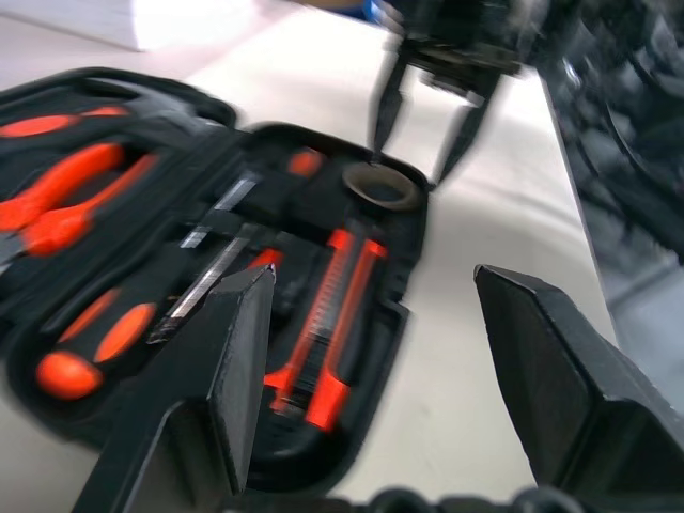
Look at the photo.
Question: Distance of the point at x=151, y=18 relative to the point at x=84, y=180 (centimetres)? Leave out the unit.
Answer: 26.2

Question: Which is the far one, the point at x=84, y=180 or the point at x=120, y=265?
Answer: point at x=84, y=180

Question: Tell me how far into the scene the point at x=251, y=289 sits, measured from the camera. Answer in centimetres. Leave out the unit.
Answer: 8.3

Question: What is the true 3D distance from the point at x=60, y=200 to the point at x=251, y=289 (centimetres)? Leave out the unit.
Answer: 18.6

